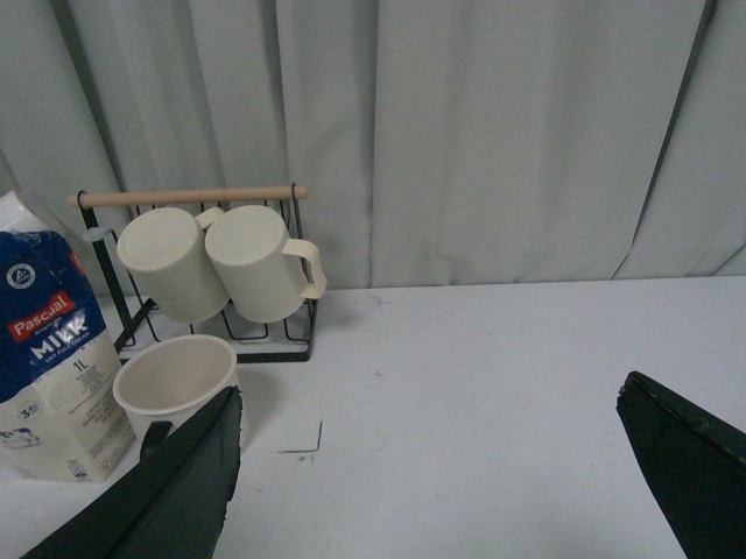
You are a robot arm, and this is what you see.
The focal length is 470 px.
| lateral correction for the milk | left |
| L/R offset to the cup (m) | left 0.188 |
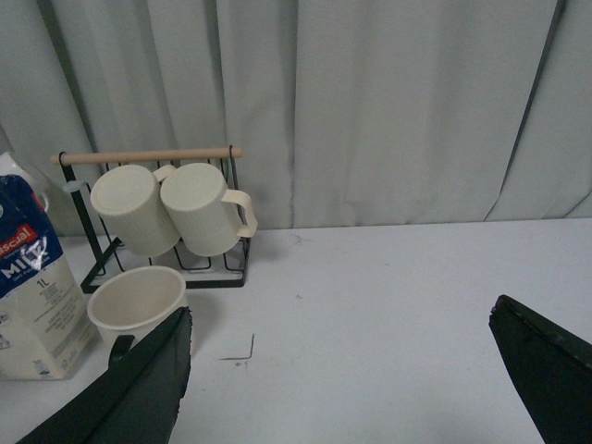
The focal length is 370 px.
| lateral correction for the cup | left |
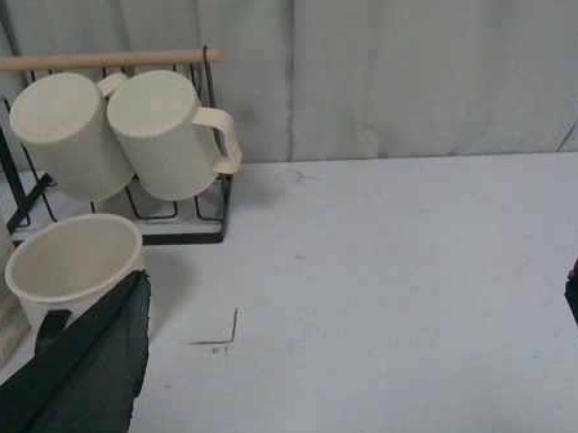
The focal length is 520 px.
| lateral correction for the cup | left |
